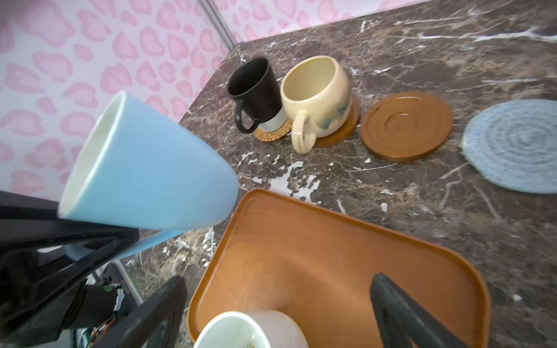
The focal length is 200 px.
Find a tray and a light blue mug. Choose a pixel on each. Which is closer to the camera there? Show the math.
Tray: pixel (298, 257), depth ≈ 26.3 cm
Light blue mug: pixel (149, 178), depth ≈ 11.9 cm
Compare the depths: 11.9 < 26.3
Closer: light blue mug
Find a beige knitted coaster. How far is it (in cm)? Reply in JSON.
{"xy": [265, 137], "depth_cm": 40.6}
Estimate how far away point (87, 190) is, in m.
0.101
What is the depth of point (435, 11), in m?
0.356
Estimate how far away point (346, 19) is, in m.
0.476
